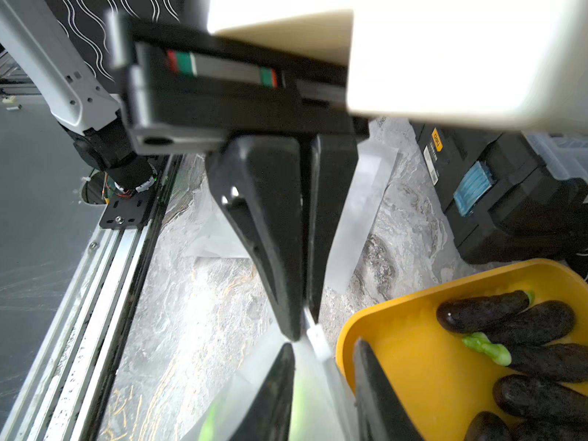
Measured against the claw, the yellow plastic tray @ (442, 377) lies right.
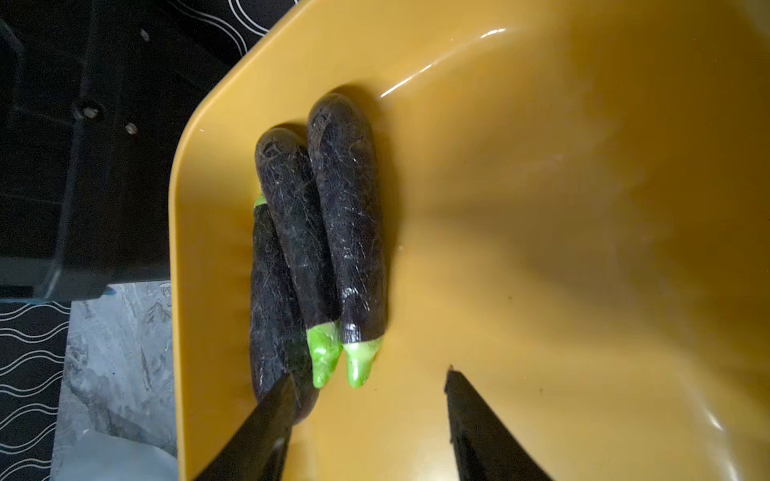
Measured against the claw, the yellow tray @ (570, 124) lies right.
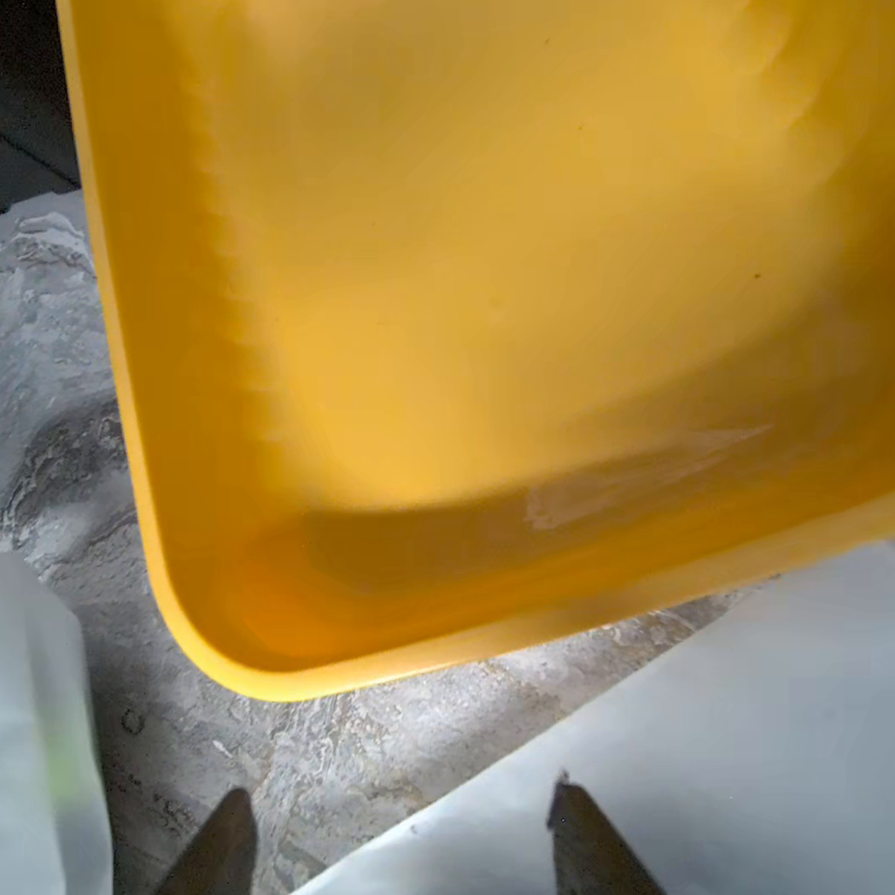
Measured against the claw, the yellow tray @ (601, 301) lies right.
